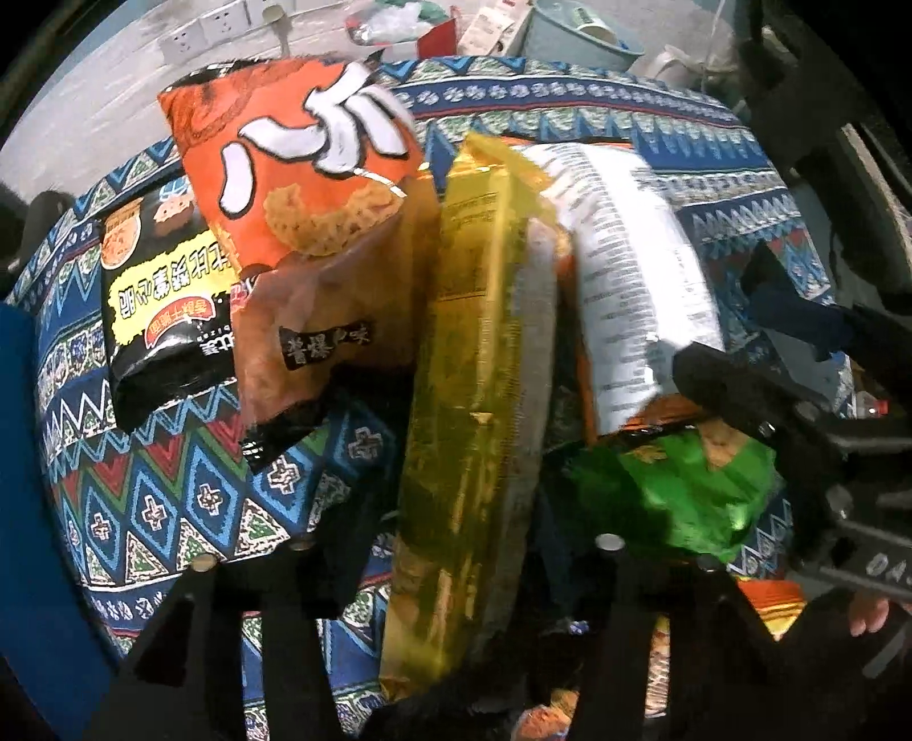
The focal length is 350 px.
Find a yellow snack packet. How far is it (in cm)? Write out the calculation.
Position in the image: (472, 365)
Endpoints: (410, 412), (545, 432)
Size in pixels = √((545 - 410)² + (432 - 412)²) = 136 px
Actual size ≈ 4.1 cm
Distance from the camera = focal length × actual size / size in pixels = 350 × 4.1 / 136 = 10.6 cm
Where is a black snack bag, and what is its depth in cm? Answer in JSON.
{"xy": [166, 301], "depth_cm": 9.5}
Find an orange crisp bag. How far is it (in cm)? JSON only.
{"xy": [308, 227], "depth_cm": 7.8}
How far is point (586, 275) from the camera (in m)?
0.126
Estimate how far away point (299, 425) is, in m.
0.091
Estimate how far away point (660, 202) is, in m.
0.112
